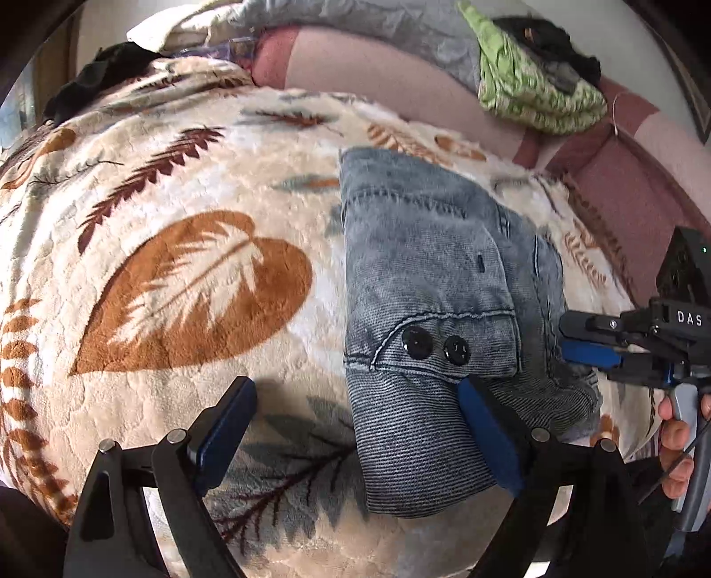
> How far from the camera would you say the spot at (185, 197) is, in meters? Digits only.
0.171
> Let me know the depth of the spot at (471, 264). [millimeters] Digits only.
134
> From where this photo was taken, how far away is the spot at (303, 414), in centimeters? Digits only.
11.5
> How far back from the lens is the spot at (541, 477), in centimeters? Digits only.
4.8
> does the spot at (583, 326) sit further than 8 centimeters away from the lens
yes
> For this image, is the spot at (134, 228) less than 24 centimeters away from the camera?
yes
